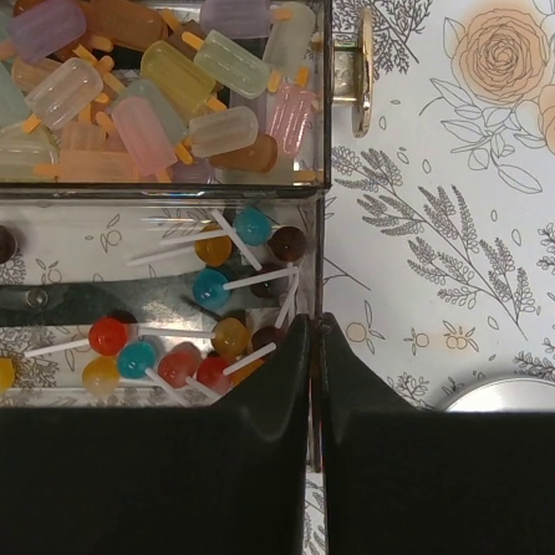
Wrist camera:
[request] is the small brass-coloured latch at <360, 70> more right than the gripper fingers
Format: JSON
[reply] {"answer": true}
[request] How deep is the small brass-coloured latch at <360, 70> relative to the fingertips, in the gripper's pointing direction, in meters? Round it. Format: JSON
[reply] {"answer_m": 0.07}
